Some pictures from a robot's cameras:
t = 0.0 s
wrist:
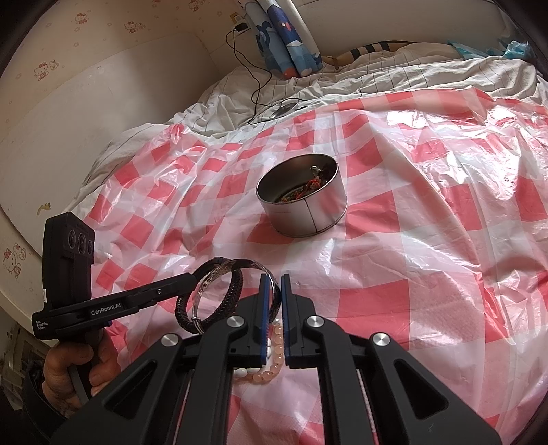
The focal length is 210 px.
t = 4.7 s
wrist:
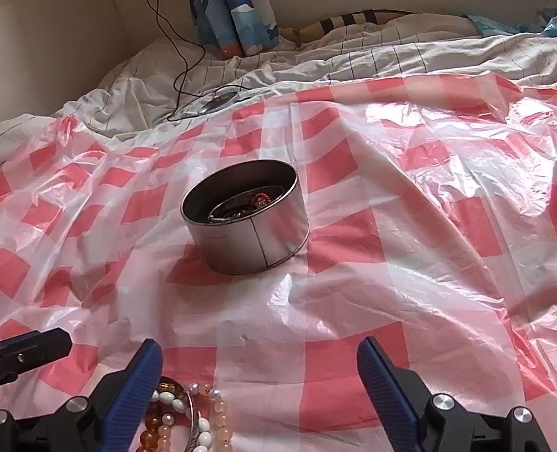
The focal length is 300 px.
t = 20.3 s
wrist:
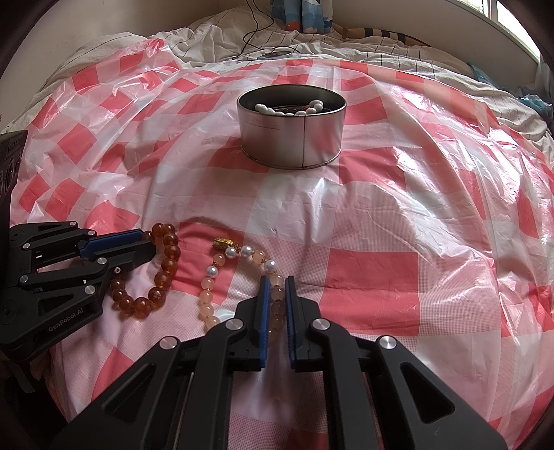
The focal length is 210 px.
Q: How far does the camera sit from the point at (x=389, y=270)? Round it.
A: 10 cm.
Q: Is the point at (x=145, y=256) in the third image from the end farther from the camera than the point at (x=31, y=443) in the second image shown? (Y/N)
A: Y.
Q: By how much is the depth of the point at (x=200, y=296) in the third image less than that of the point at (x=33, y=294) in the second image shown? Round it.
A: 18 cm.
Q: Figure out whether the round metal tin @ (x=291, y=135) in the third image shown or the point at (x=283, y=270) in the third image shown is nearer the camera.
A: The point at (x=283, y=270) in the third image shown.
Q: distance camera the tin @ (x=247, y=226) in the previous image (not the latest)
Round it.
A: 20 cm.
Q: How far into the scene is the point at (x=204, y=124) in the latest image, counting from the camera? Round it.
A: 21 cm.
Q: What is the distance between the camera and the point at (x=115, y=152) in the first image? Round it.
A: 41 cm.
